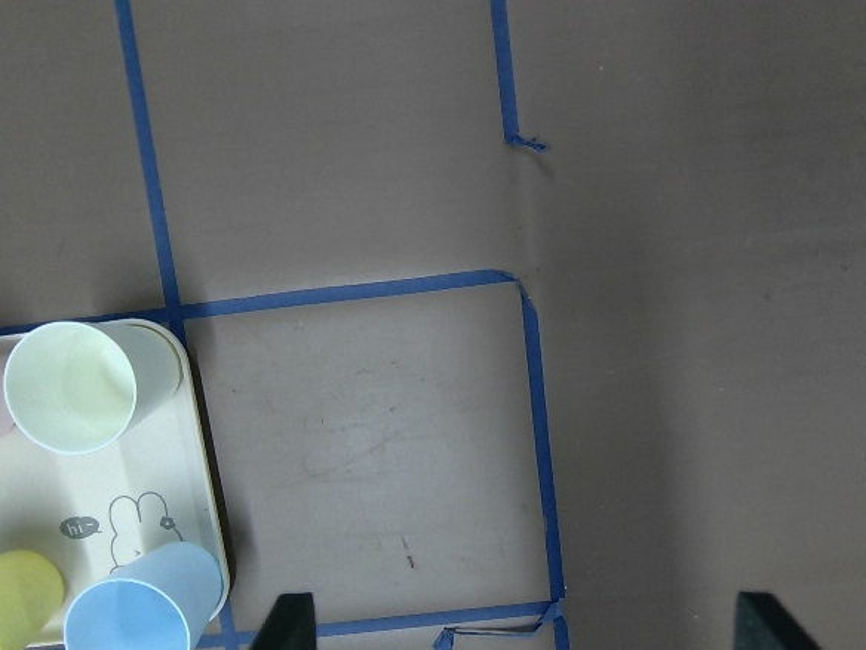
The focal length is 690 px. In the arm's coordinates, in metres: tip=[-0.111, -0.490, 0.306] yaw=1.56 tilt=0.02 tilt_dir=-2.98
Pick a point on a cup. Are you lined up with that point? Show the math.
Cup: at (134, 629)
Where the gripper would land: (501, 400)
Offset right in the picture ≈ -0.249 m
Offset up in the picture ≈ -0.147 m
Picture right, in the arm's axes = (cos(yaw), sin(yaw)) = (cos(1.56), sin(1.56)) = (0.011, 1.000)
Picture up, in the arm's axes = (-sin(yaw), cos(yaw)) = (-1.000, 0.011)
Move = offset right · picture right + offset up · picture up = -0.249 · (0.011, 1.000) + (-0.147) · (-1.000, 0.011) = (0.144, -0.251) m
Target = tip + move = (-0.111, -0.490) + (0.144, -0.251) = (0.033, -0.741) m
Length of the move = √(0.144² + (-0.251)²) = 0.289 m
Lined up (within 0.02 m)? 0.289 ≥ 0.02, so no
